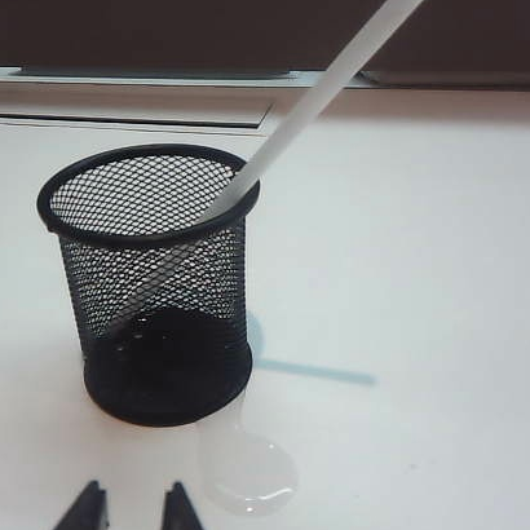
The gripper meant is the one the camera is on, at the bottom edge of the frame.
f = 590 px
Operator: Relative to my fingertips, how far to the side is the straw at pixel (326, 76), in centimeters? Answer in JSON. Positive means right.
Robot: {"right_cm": 4.8}
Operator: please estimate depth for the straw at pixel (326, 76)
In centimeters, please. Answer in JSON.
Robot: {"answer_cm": 18.1}
